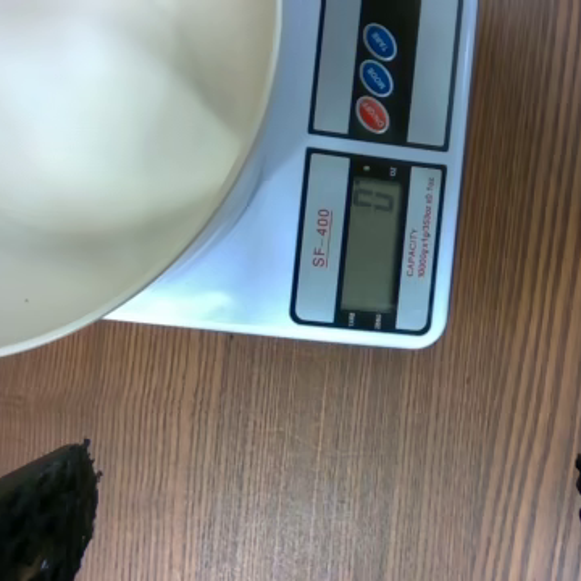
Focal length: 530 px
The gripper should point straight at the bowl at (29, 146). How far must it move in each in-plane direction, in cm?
11.4cm left, 3.8cm up

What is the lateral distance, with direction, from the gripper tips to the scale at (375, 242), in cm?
0.9cm right

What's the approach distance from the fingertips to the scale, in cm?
~12.1cm

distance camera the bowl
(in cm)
~18.4cm

